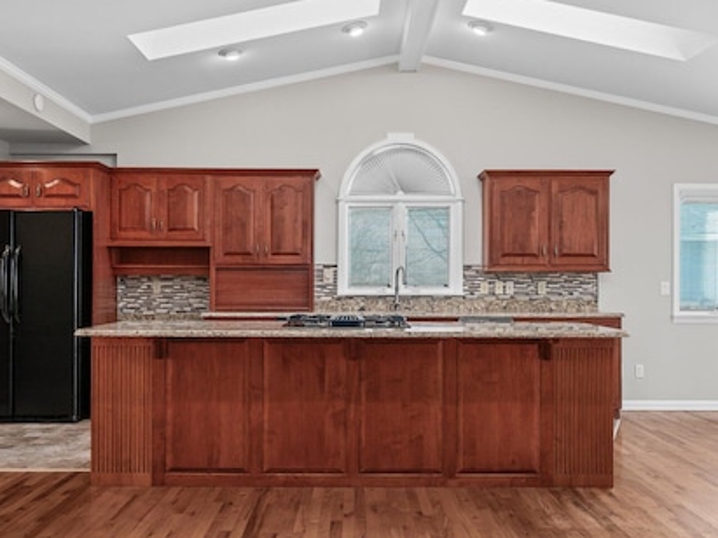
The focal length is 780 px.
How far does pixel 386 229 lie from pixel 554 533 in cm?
390

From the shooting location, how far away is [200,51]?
5.96 meters

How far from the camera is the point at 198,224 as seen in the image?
22.7ft

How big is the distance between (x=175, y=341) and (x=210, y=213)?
8.36 feet

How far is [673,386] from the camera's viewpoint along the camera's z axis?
276 inches

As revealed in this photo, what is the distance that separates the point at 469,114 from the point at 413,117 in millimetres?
521

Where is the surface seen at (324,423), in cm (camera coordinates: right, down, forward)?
(-19, 87, 448)

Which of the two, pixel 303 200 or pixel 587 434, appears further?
pixel 303 200

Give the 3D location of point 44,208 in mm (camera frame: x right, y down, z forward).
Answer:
(-2597, -505, 6650)

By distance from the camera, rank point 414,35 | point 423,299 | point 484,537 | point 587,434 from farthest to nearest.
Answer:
point 423,299
point 414,35
point 587,434
point 484,537

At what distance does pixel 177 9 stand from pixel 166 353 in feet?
7.21

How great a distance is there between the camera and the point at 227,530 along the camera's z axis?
12.4ft

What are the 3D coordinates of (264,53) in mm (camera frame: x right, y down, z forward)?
(-759, -1743, 6296)

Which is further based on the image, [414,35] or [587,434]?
[414,35]

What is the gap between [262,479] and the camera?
4.50 meters

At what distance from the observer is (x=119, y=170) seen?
6.96m

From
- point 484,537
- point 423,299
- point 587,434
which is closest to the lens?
point 484,537

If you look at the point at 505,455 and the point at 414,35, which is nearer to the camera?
the point at 505,455

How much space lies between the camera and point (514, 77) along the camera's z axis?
709 centimetres

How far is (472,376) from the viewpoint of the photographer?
14.5ft

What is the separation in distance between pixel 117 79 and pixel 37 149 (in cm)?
155

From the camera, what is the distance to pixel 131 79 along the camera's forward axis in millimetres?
6330

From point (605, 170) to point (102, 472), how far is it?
4.69 metres
